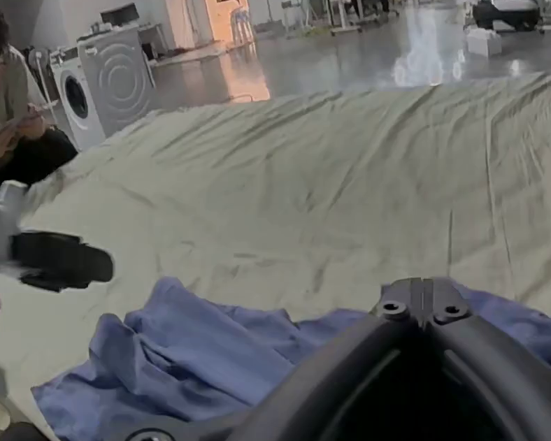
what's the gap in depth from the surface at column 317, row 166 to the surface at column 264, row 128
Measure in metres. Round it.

0.3 m

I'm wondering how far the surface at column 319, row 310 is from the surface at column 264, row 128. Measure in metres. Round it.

0.7 m

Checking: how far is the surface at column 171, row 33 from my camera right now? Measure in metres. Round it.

7.6 m

